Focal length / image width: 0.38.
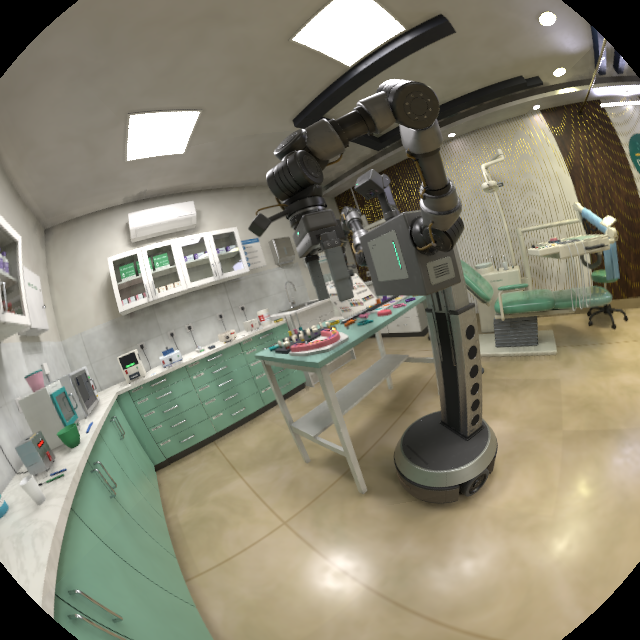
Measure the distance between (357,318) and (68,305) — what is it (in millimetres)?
2825

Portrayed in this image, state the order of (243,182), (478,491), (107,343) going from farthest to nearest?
(243,182)
(107,343)
(478,491)

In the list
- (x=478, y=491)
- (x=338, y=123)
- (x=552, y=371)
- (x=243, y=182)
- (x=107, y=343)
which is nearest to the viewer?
(x=338, y=123)

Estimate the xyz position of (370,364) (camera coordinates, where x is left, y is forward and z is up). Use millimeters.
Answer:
(-623, 2902, -549)

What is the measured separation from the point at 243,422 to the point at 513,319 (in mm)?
2892

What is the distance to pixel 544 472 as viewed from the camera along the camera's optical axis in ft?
2.146

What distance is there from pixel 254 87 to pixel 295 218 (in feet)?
6.132

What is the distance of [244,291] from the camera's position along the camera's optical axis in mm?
2891

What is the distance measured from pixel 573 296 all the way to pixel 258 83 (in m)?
3.101

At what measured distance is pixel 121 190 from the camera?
1.656 meters

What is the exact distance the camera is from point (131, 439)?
1315mm

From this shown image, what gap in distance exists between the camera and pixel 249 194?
2.978 m

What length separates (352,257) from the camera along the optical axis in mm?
4222

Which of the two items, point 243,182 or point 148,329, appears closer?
point 148,329

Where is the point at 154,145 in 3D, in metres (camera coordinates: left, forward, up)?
(1.412, 1.331, 1.489)

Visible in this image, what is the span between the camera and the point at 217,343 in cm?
242.8

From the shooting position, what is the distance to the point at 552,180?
1532mm

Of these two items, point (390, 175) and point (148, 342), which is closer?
point (148, 342)

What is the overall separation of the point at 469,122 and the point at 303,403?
3826 millimetres

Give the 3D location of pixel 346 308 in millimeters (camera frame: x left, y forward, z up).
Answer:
(-183, 1658, 79)

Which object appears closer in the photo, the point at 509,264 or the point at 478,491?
the point at 478,491

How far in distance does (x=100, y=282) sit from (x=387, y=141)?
3748mm

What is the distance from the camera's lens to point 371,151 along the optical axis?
2.837 meters
